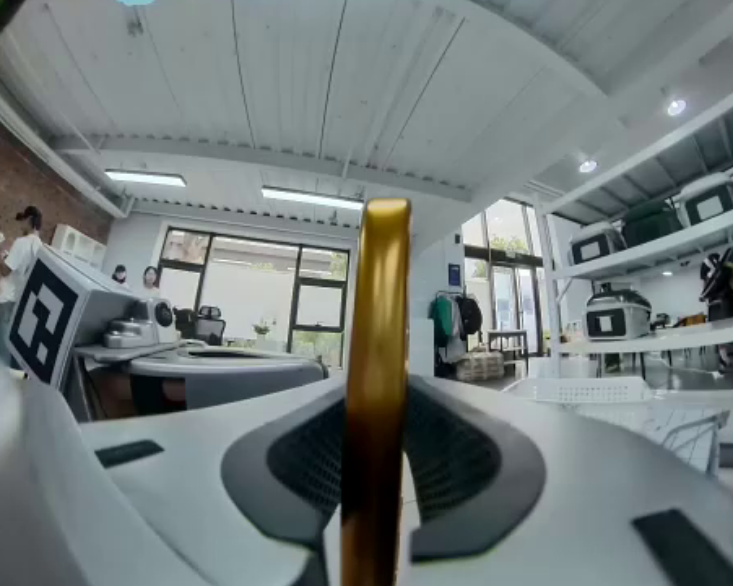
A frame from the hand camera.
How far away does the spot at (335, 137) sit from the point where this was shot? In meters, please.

Depth: 2.031 m.

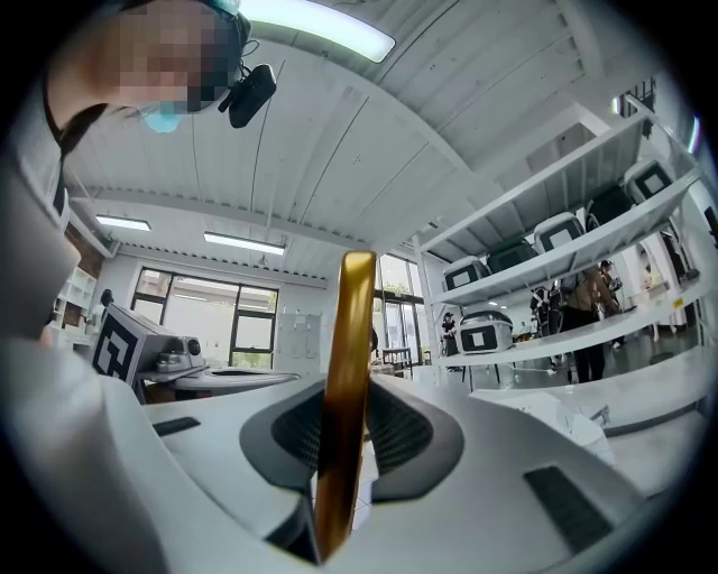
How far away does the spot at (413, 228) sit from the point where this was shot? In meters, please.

Depth: 2.104 m.

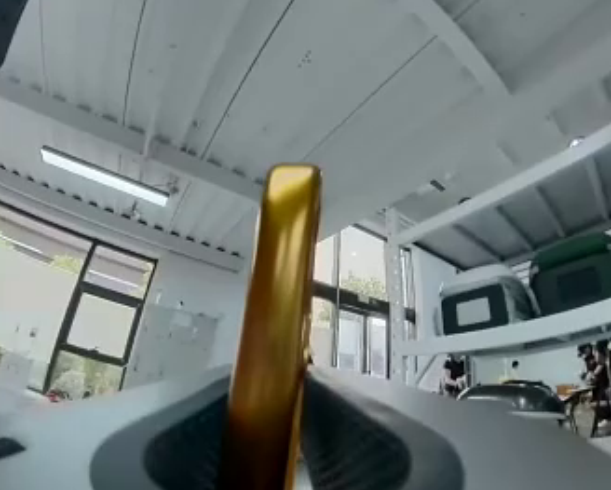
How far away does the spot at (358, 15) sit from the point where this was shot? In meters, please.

Depth: 1.145 m.

